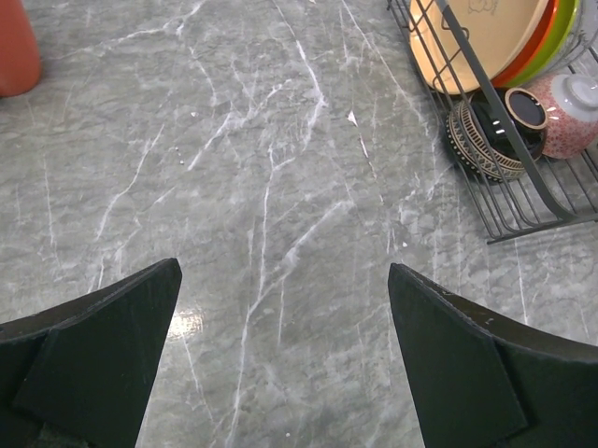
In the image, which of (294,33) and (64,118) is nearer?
(64,118)

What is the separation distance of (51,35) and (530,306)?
1.899ft

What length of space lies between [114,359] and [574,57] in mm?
561

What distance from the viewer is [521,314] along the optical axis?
0.38m

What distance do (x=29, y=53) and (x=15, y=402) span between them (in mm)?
369

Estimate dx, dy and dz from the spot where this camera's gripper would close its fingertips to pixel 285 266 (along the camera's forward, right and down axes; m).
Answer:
(0.192, -0.006, 0.020)

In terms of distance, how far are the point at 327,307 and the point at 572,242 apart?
1.063ft

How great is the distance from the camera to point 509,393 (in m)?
0.06

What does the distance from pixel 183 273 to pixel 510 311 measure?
0.33 meters

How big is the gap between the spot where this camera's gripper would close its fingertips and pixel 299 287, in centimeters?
19.2

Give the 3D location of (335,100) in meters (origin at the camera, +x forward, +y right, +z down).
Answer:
(0.432, 0.045, -0.149)

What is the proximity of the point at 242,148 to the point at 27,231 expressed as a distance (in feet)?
0.67

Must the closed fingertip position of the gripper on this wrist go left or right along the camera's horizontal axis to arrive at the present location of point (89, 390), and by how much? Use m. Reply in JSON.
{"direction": "left", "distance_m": 0.044}

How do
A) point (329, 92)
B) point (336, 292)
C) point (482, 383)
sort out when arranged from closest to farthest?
1. point (482, 383)
2. point (336, 292)
3. point (329, 92)

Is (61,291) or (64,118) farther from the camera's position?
(64,118)

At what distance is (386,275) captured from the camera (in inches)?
14.24

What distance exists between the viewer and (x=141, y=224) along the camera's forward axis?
1.065ft

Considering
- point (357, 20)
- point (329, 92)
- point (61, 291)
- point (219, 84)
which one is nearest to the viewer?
point (61, 291)

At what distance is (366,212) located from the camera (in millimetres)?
384

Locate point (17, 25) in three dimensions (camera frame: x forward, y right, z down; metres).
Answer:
(0.298, -0.230, -0.165)

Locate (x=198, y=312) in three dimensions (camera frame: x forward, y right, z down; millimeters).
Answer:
(308, -84, 72)

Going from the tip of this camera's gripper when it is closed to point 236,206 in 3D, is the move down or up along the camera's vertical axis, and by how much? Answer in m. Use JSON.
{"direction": "up", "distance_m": 0.037}

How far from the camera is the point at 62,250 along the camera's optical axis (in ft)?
0.99

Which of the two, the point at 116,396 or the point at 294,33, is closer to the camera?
the point at 116,396

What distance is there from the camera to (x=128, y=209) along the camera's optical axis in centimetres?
32.7

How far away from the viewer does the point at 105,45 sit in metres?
0.39

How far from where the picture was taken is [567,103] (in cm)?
41.6
